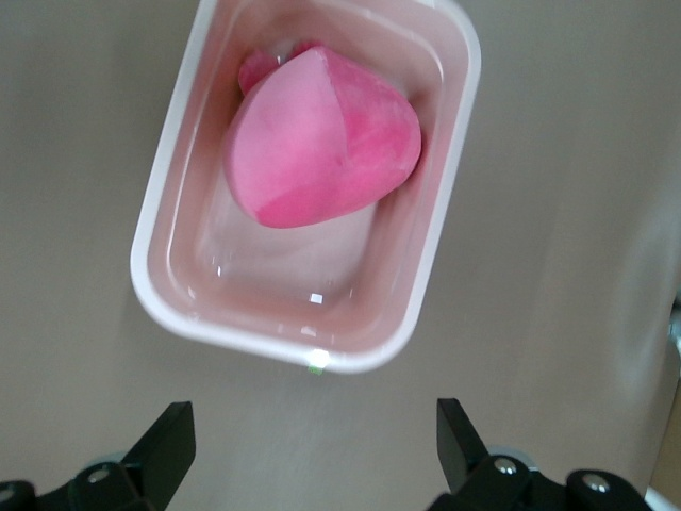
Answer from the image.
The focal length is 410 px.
* **toy (x, y):** (319, 144)
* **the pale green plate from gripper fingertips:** no pale green plate in view
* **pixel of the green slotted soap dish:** not in this picture
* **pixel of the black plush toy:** not in the image
